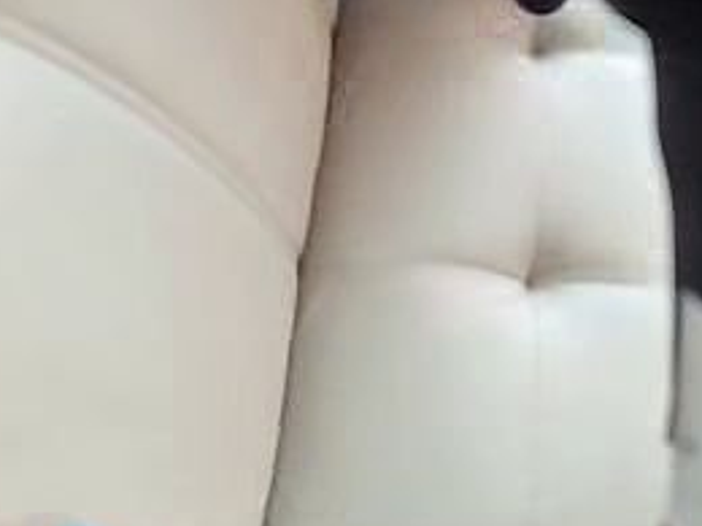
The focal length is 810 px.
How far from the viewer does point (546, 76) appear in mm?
630

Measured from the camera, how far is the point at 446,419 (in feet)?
1.792

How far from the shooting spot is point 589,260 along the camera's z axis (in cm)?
58.4

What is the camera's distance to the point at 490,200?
23.54 inches

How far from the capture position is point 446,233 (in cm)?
59.2

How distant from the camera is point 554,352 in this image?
55.8 centimetres

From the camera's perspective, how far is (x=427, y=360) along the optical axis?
561 millimetres

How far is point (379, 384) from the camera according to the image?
559 millimetres
